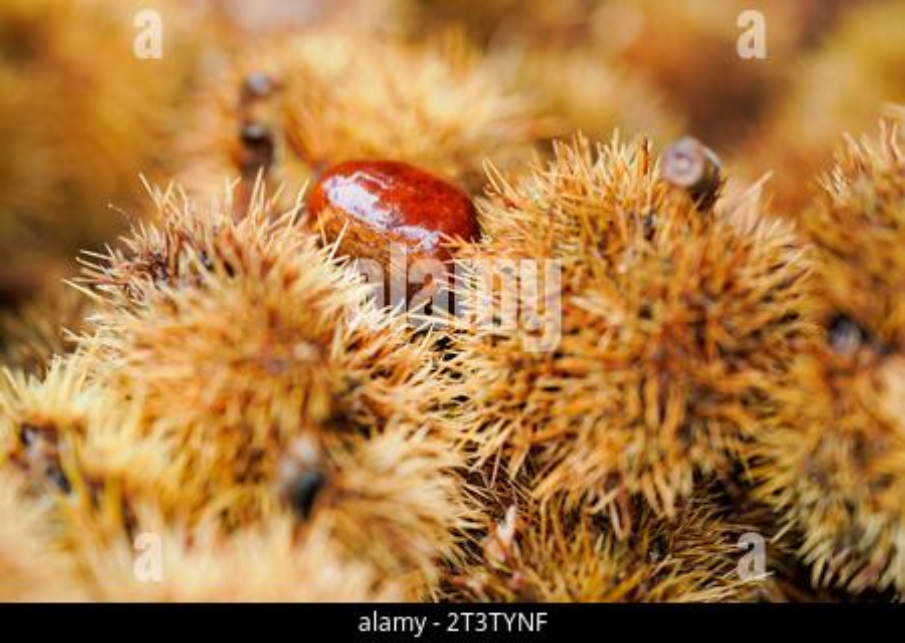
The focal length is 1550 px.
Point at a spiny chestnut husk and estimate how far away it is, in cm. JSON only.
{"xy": [278, 384], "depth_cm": 21.3}
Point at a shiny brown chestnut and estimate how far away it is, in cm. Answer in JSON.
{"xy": [391, 209], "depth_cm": 24.2}
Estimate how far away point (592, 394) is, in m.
0.22
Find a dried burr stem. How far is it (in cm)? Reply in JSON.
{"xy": [694, 171], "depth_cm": 21.9}
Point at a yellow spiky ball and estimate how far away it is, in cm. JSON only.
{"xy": [622, 332], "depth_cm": 21.4}
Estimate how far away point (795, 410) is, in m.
0.21
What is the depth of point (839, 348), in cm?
21.4
